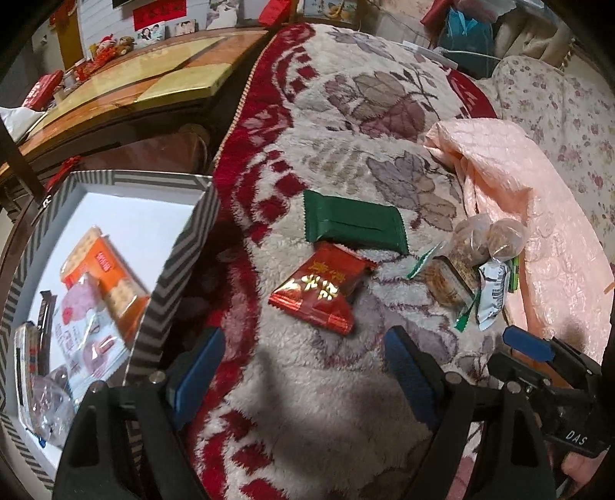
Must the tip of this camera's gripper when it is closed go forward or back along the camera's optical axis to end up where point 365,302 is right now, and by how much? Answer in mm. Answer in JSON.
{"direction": "forward", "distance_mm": 43}

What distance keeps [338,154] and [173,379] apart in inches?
10.46

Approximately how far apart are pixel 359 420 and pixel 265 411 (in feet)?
0.217

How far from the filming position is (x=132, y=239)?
0.168m

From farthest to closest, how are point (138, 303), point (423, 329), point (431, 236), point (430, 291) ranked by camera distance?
1. point (431, 236)
2. point (430, 291)
3. point (423, 329)
4. point (138, 303)

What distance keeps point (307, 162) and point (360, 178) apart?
60mm

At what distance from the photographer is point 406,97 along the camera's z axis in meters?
0.286

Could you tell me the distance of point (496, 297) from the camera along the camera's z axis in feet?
0.526

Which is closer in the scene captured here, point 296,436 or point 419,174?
point 296,436

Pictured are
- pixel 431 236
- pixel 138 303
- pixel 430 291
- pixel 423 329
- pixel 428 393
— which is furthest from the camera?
pixel 431 236

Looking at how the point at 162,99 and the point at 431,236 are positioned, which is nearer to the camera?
the point at 431,236

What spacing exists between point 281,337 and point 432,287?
130 millimetres

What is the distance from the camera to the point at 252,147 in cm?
25.4

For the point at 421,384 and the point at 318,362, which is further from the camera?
the point at 318,362

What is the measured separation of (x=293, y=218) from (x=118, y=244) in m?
0.165

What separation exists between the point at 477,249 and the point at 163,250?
0.929ft

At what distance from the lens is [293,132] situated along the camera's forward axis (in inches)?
10.33

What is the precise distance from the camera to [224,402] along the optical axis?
0.453 feet

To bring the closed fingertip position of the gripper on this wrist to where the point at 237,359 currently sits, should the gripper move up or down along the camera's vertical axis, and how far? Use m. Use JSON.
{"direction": "down", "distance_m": 0.030}

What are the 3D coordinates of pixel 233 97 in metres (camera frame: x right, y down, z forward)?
(-0.161, -0.384, 0.425)

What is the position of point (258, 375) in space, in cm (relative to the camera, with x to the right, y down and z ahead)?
(-3.1, 7.6, 14.7)

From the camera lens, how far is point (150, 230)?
173 millimetres

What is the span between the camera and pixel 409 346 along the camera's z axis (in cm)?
9.1

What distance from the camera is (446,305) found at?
0.176 meters

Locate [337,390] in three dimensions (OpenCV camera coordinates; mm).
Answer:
(23, 87, 145)

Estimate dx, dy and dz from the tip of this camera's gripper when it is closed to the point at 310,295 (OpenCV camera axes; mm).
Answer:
(4, -16, 11)

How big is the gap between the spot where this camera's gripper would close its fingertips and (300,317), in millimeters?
13
